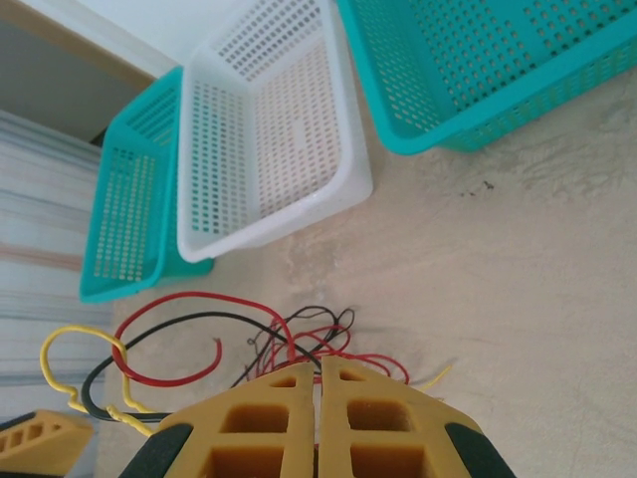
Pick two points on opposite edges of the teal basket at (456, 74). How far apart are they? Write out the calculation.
Real span ≈ 19.6 cm
Opposite edges: (360, 77), (610, 77)
Span in the image = 610 − 360 = 250 px
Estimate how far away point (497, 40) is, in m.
0.383
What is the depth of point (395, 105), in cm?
34.3
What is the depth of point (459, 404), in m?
0.336
